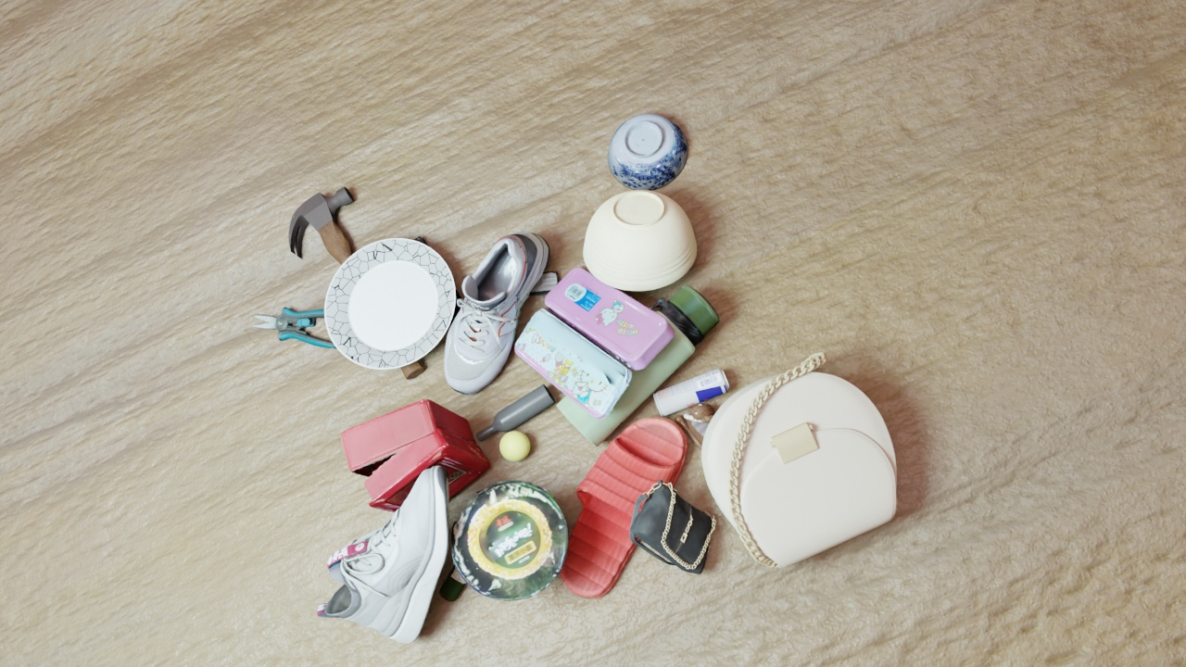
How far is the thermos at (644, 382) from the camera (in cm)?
108.5
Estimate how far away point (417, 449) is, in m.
1.02
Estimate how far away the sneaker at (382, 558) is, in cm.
101.9
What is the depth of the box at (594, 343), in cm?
108.2
